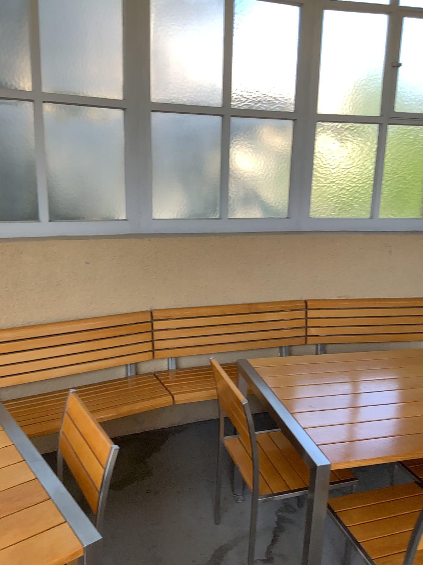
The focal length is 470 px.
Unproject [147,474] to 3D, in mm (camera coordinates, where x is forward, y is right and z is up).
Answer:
(2596, -348, -1093)

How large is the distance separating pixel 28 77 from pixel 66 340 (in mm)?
1433

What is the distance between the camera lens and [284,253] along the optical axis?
316 cm

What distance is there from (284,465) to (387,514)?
0.44 m

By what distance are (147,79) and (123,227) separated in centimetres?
88

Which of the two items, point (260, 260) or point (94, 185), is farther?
point (260, 260)

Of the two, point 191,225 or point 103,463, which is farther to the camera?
point 191,225

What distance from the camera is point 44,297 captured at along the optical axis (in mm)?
2646

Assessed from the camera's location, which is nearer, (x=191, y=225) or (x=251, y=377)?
(x=251, y=377)

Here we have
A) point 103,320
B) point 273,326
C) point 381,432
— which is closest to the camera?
point 381,432

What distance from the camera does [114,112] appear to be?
2.79m

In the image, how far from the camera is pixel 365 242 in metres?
3.26

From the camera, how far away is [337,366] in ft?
7.59

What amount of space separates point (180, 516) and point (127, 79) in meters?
2.39

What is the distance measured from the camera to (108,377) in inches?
112

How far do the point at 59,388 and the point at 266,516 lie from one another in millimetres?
1322

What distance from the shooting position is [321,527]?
74.8 inches

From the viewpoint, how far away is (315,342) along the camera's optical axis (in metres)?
3.25

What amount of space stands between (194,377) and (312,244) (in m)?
1.19

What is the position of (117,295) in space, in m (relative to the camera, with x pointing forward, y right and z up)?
(2.84, -0.57, -0.12)

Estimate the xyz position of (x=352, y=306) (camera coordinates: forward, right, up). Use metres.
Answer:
(3.28, 0.99, -0.21)

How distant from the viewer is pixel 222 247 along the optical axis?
3029 mm

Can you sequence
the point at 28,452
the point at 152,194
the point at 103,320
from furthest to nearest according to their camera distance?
the point at 152,194
the point at 103,320
the point at 28,452
